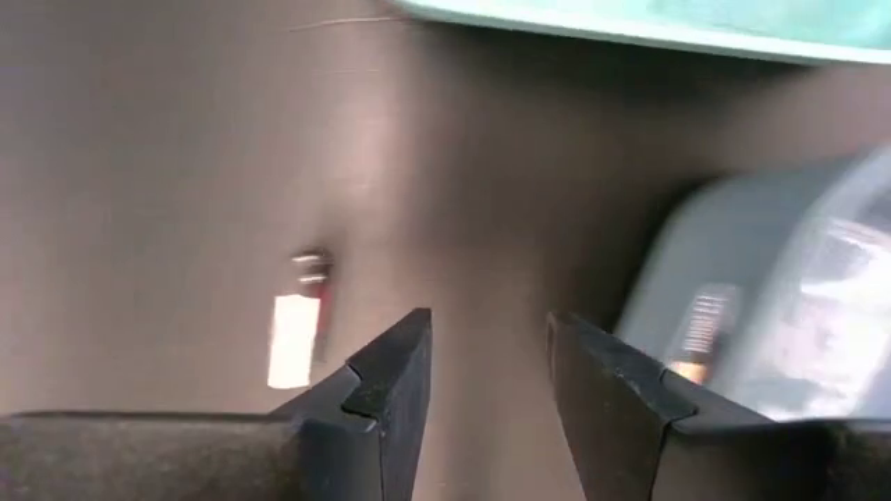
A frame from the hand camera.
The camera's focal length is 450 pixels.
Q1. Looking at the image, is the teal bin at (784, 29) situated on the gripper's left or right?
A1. The teal bin at (784, 29)? right.

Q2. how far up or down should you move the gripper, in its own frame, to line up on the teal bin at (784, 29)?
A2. I'd say 7.5 centimeters up.

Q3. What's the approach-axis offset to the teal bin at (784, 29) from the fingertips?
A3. Approx. 7.1 centimeters.

